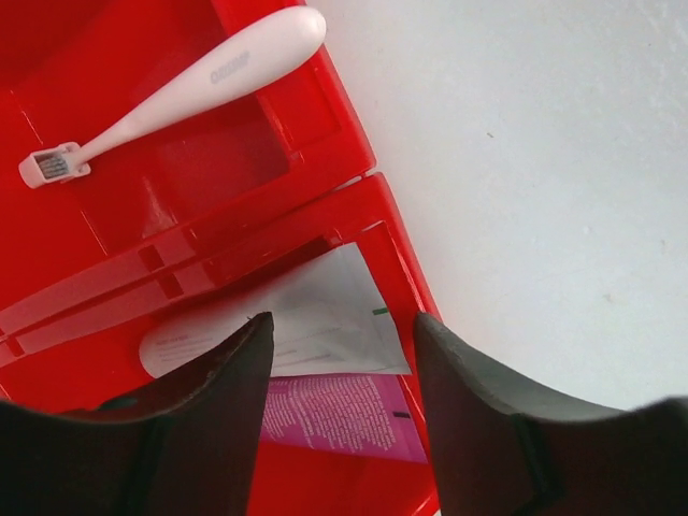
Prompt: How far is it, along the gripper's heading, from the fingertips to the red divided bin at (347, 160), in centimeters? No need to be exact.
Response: 2 centimeters

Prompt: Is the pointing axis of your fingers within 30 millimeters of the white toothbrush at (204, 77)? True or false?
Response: false

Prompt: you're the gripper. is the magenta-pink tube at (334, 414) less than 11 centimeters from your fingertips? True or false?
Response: true

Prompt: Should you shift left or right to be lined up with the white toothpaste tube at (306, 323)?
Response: left

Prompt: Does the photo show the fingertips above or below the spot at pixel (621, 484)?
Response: above

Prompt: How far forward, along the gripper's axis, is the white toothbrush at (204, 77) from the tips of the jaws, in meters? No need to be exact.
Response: 0.04 meters

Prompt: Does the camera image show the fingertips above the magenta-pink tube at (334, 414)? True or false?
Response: true

